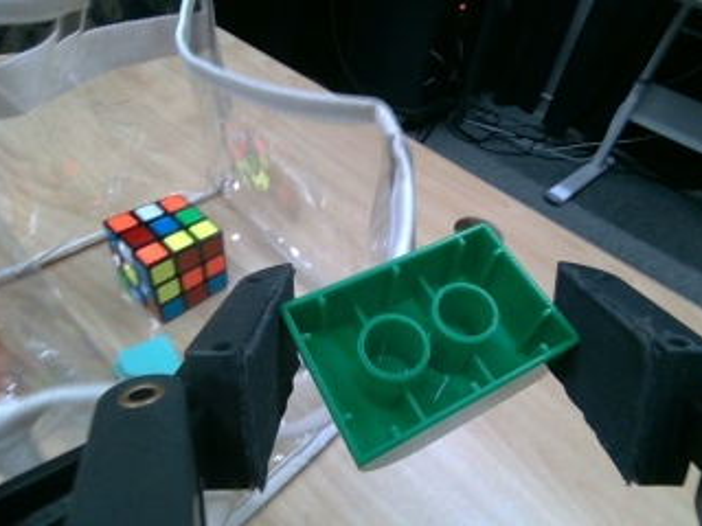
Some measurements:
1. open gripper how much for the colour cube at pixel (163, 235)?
It measures about 3.1 in.
